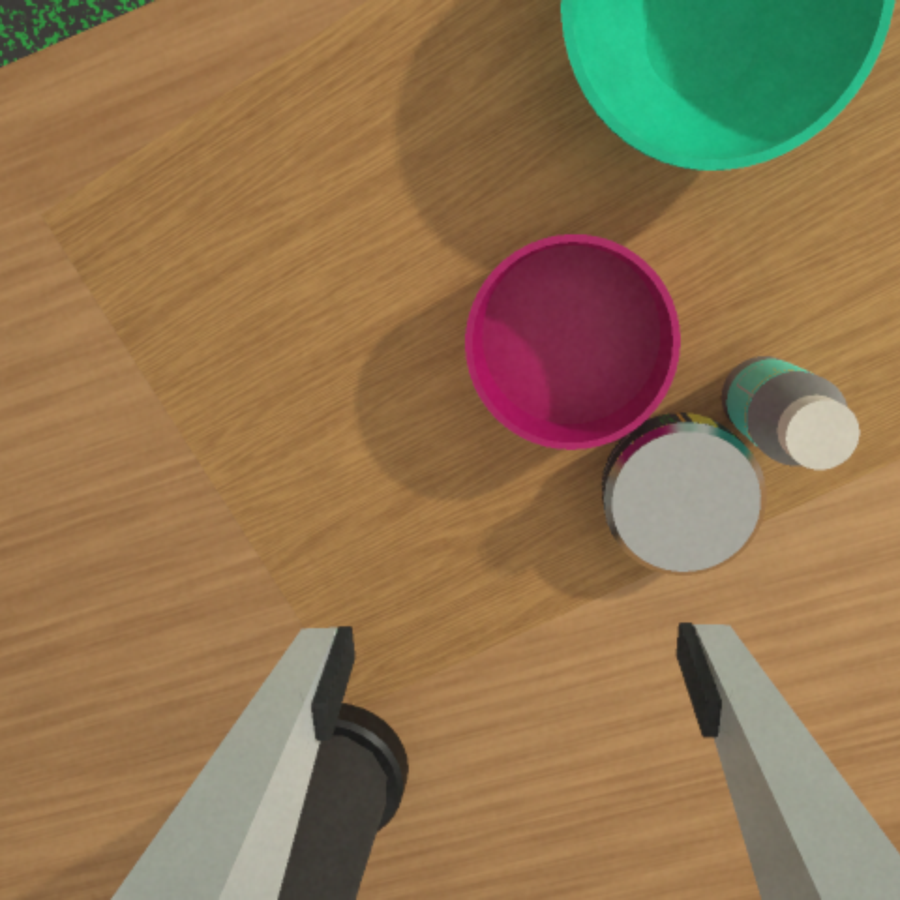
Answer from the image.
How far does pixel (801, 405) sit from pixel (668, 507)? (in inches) 4.0 inches
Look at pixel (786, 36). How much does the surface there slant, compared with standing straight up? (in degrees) 48°
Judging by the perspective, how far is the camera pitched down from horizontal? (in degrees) 74°
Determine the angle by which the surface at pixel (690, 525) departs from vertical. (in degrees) 90°
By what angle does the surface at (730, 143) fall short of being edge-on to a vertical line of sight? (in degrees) 32°
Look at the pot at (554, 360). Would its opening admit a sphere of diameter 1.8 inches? Yes
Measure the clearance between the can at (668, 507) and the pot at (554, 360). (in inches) 0.4 inches
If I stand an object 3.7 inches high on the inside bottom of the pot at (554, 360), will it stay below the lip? No
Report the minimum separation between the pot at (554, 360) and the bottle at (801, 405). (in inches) 1.4 inches
